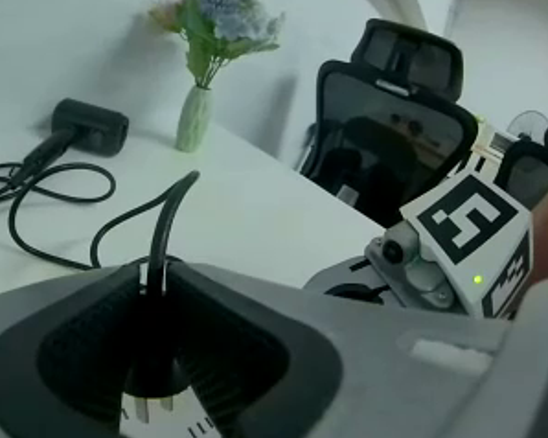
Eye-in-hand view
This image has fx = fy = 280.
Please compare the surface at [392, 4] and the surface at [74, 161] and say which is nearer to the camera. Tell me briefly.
the surface at [74, 161]

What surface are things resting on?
They are resting on a plain white tabletop.

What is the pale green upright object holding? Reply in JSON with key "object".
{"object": "flowers"}

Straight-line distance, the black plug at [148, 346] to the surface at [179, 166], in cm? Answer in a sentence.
That's roughly 39.4 centimetres.

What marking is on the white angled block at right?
Black and white square marker patterns

